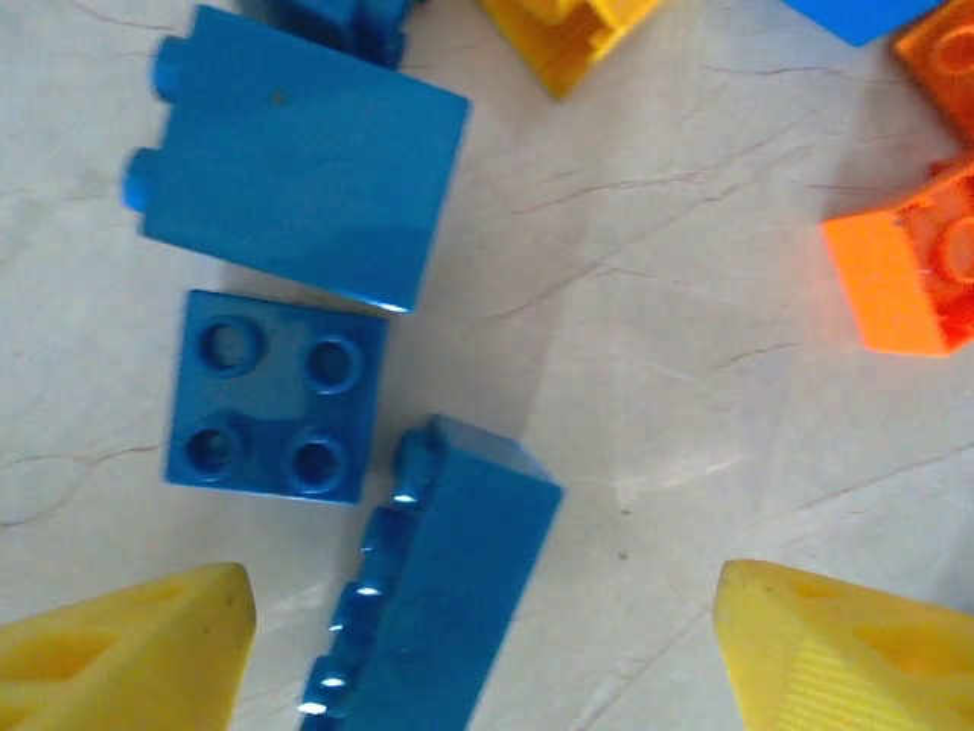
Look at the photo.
If this photo were flipped top-to-bottom, would the orange lego at (904, 255) be to the right or left of the blue brick at (279, 379)?
A. left B. right
Answer:
B
Calling sorted(objects, key=lambda o: o.y) on pixel coordinates with y pointing down, which is last, the orange lego at (904, 255) or the blue brick at (279, 379)?
A. the blue brick B. the orange lego
Answer:
A
If this photo were flipped top to bottom, which half would the orange lego at (904, 255) appear in, left or right?
A. right B. left
Answer:
A
